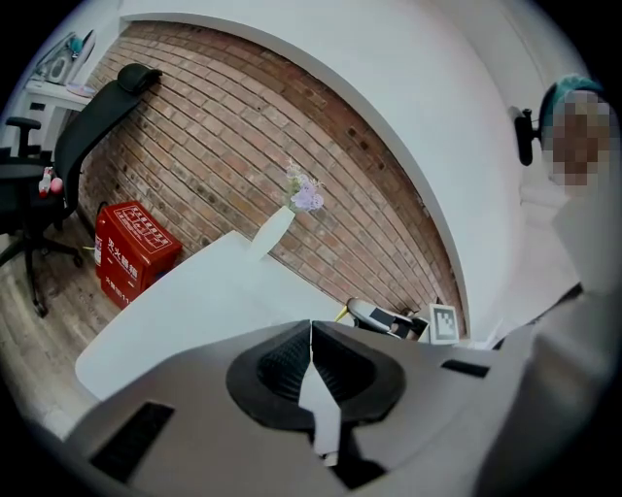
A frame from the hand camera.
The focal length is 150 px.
Measured from the camera, pixel <279, 170> is 53.8 centimetres away.
Judging by eye, pixel <352, 230> is 66.7 centimetres from the camera.
The actual distance between pixel <279, 170> and pixel <330, 337> is close to 60.1 centimetres.
The depth of pixel <440, 226> exceeds that of pixel <224, 136> by 18.9 centimetres.
Ranking pixel <190, 285> and pixel <389, 128> by depth, the farther comes out as pixel <389, 128>.
Pixel <330, 337> lies at roughly 8.3 centimetres from the camera.
